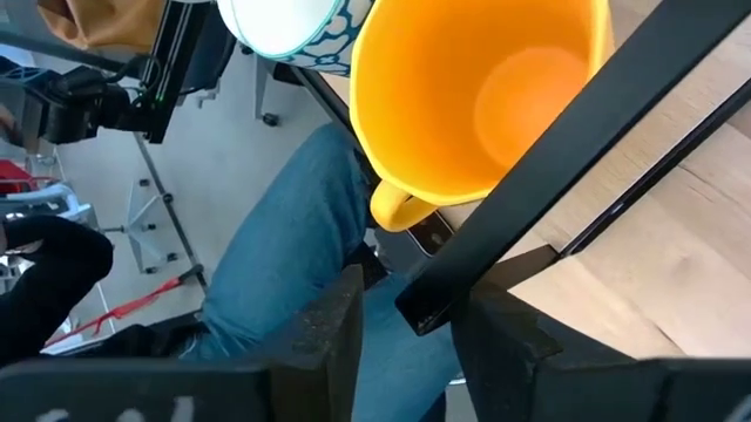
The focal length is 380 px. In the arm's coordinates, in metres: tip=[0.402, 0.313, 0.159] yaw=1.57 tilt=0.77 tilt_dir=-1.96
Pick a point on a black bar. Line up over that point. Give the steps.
Black bar: pixel (552, 176)
Going straight down, the gripper lands at: (570, 226)
Offset right in the image ~ 0.039 m (measured in the arm's xy plane; from this camera angle, the point appears left of the landing spot)
Offset up in the image ~ 0.028 m
Image right, in the arm's axes = (cos(yaw), sin(yaw)) = (cos(1.57), sin(1.57)) = (0.001, 1.000)
Image up, in the arm's axes = (-sin(yaw), cos(yaw)) = (-1.000, 0.001)
Move = offset right * image right + offset up * image up = 0.039 * (0.001, 1.000) + 0.028 * (-1.000, 0.001) = (-0.028, 0.039) m
Target = tip + move = (0.402, 0.313) + (-0.028, 0.039) = (0.374, 0.352) m
Distance to move = sqrt((-0.028)**2 + 0.039**2) = 0.048 m
Already lined up (within 0.02 m)? 0.048 >= 0.02, so no
